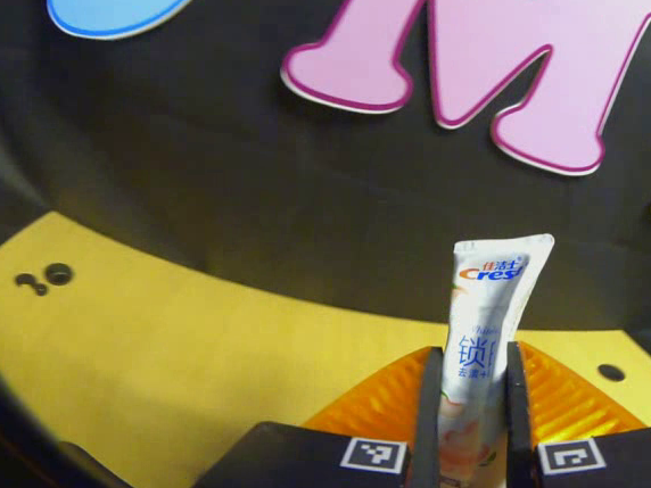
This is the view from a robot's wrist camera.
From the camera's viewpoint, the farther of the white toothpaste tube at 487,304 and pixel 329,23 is pixel 329,23.
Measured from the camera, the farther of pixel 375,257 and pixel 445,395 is pixel 375,257.
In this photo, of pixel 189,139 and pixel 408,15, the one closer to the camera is pixel 408,15.
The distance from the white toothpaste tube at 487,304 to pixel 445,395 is 4 cm.
